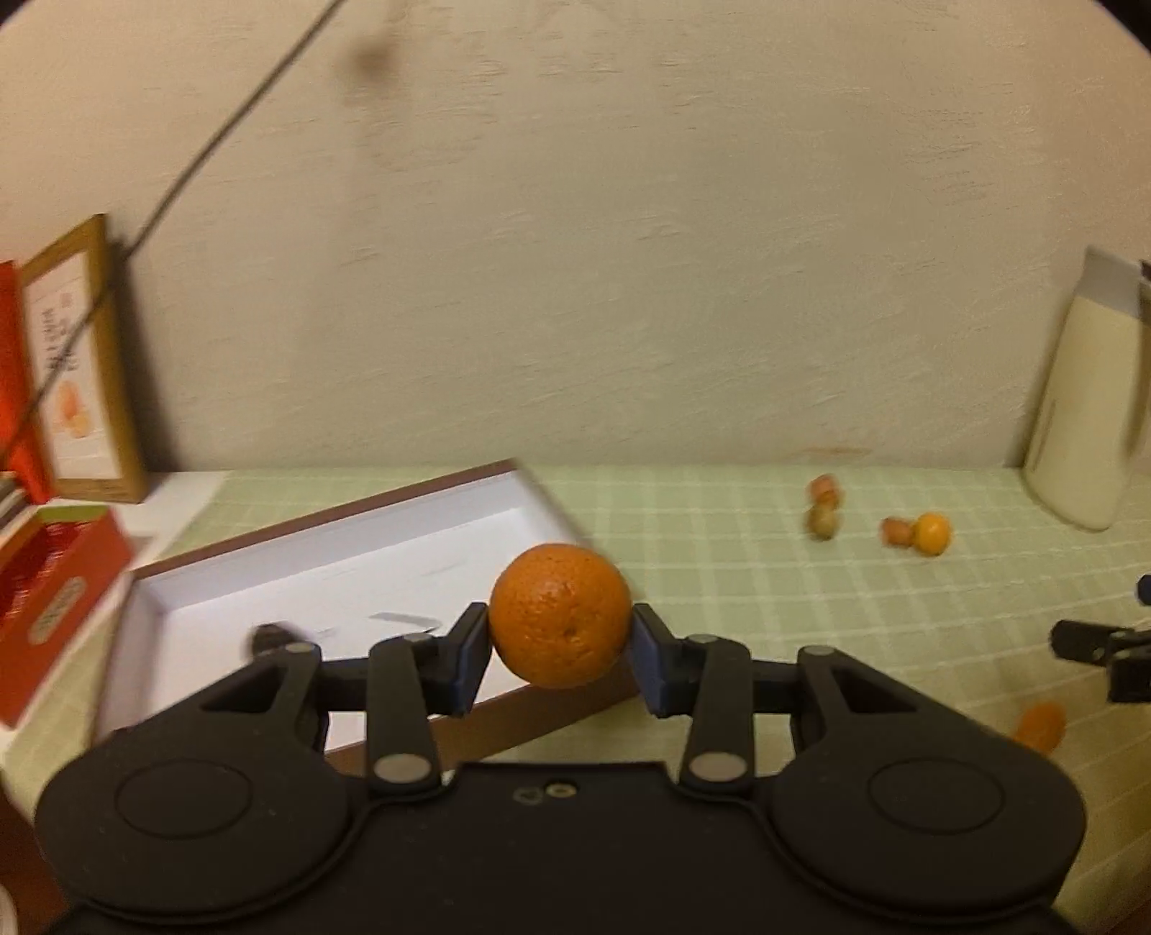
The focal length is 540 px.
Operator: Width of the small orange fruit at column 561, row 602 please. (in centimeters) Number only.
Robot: 3.7
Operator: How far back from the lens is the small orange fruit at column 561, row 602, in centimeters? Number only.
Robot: 13.3
